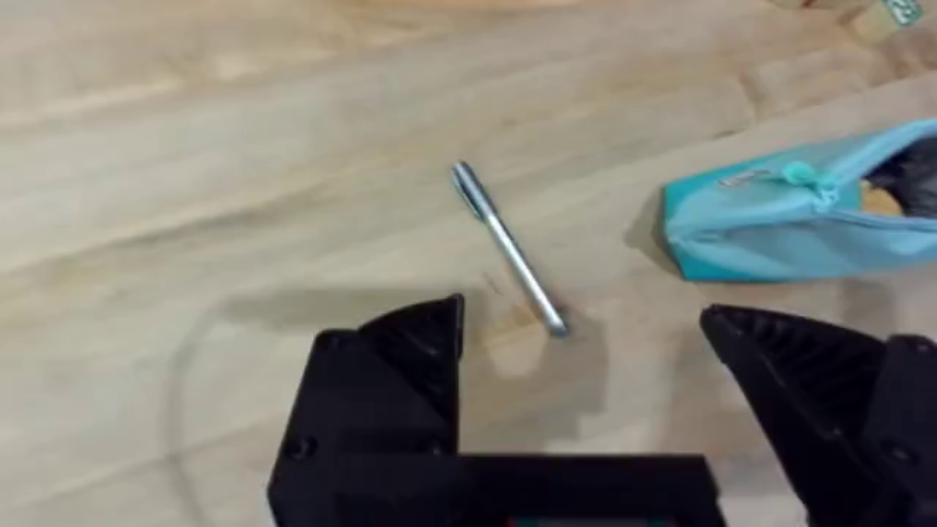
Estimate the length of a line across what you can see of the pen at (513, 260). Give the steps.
True size ≈ 14.2 cm
Edge pixels: (455, 164), (559, 335)
Size in the image = √((559 - 455)² + (335 - 164)²) = 200 px
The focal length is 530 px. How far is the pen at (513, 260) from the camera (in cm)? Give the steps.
Depth = focal length × true size / size in the image = 530 × 14.2 / 200 = 37.6 cm
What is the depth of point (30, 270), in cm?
32.8
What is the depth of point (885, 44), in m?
0.463
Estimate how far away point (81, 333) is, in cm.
32.8
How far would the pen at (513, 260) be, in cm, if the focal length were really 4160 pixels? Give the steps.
Depth = focal length × true size / size in the image = 4160 × 14.2 / 200 = 295.4 cm
